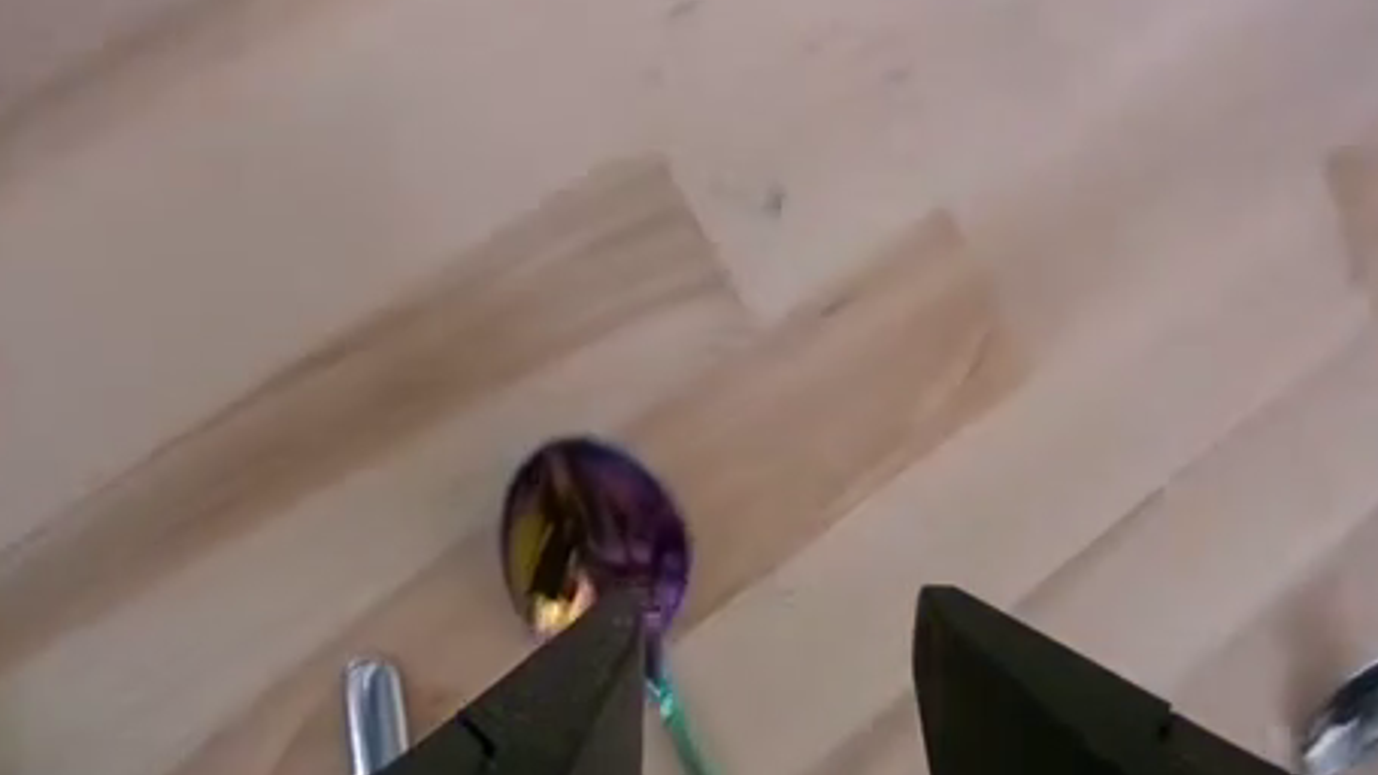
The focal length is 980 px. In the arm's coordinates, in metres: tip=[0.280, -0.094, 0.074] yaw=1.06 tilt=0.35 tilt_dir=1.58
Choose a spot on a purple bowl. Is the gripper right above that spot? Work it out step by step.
Purple bowl: at (595, 534)
Where the gripper would land: (632, 500)
Gap right in the image ~ -0.007 m
Gap up in the image ~ -0.005 m
Image right, in the arm's axes = (cos(yaw), sin(yaw)) = (cos(1.06), sin(1.06)) = (0.489, 0.872)
Image up, in the arm's axes = (-sin(yaw), cos(yaw)) = (-0.872, 0.489)
Move = gap right * image right + gap up * image up = -0.007 * (0.489, 0.872) + (-0.005) * (-0.872, 0.489) = (0.001, -0.009) m
Goal = tip + move = (0.280, -0.094) + (0.001, -0.009) = (0.281, -0.103) m
Length of the move = sqrt(0.001**2 + (-0.009)**2) = 0.009 m
Lined up (within 0.02 m)? 0.009 < 0.02, so yes
